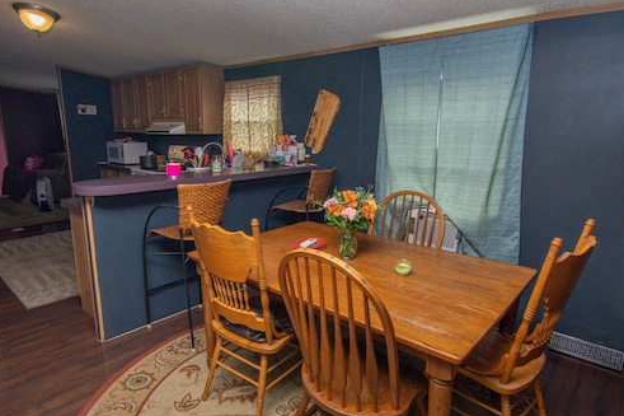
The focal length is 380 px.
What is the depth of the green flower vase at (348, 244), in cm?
195.0
